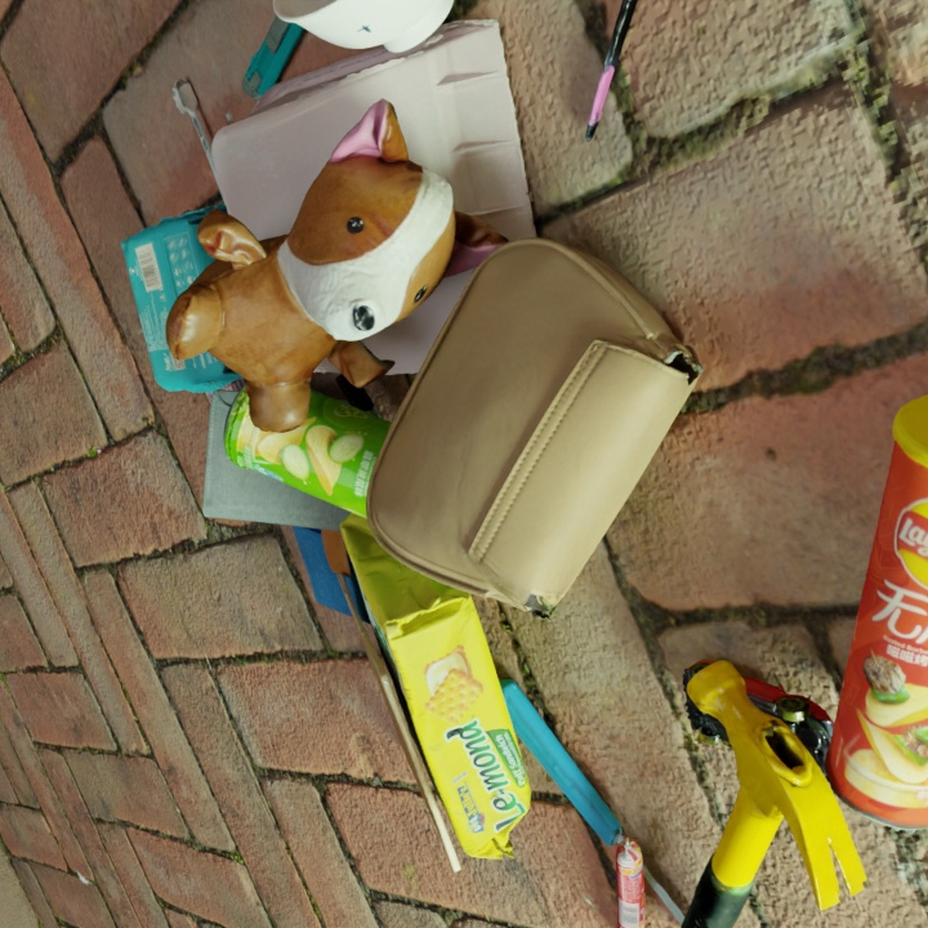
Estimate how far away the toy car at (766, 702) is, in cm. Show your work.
Edges: (682, 682), (831, 739)
Physical size ≈ 9.4 cm
Size in pixels = √((831 - 682)² + (739 - 682)²) = 160 px
Focal length ≈ 1180 px
Depth = focal length × physical size / size in pixels = 1180 × 9.4 / 160 = 69.3 cm
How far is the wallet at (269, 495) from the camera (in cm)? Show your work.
Edges: (203, 512), (347, 512)
Physical size ≈ 11.1 cm
Size in pixels = 347 - 203 = 144 px
Depth = focal length × physical size / size in pixels = 1180 × 11.1 / 144 = 91.0 cm
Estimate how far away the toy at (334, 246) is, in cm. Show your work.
Edges: (171, 356), (408, 151)
Physical size ≈ 18.6 cm
Size in pixels = √((408 - 171)² + (356 - 151)²) = 313 px
Depth = focal length × physical size / size in pixels = 1180 × 18.6 / 313 = 70.1 cm
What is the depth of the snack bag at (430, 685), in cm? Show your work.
Edges: (360, 517), (491, 860)
Physical size ≈ 26.5 cm
Size in pixels = √((491 - 360)² + (860 - 517)²) = 367 px
Depth = focal length × physical size / size in pixels = 1180 × 26.5 / 367 = 85.2 cm
